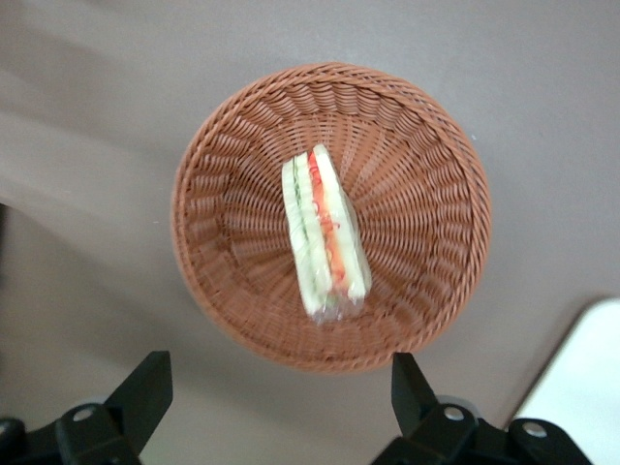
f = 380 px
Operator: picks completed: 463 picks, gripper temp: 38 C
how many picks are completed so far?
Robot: 463 picks have been completed.
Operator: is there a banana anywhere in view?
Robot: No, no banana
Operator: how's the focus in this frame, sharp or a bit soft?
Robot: A bit soft
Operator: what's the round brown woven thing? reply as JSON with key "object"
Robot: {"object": "wicker basket"}
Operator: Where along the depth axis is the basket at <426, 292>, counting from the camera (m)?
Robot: 0.378
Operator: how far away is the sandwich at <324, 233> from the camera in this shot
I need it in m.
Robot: 0.297
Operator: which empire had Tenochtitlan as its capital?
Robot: Tenochtitlan was the capital of the Aztec Empire.
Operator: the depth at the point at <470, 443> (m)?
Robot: 0.095
